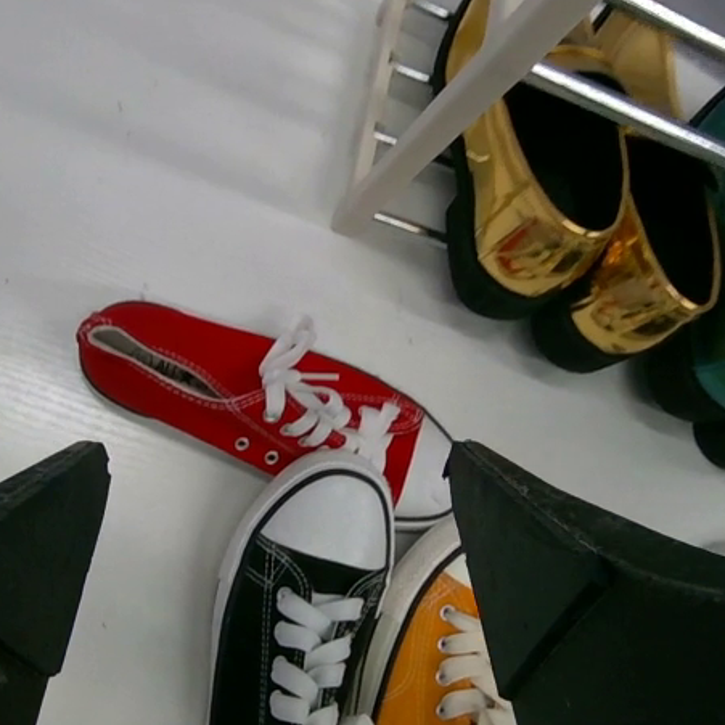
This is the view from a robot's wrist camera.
Prompt: If a robot asked for the item further right, in the camera's view, chose wrongly, which did it take, the red shoe @ (227, 386) or the orange shoe @ (428, 688)?
Response: the red shoe

Prompt: From the camera's viewpoint, would 'go left of the red shoe @ (227, 386)' be a good hint for finding the orange shoe @ (428, 688)?
Response: no

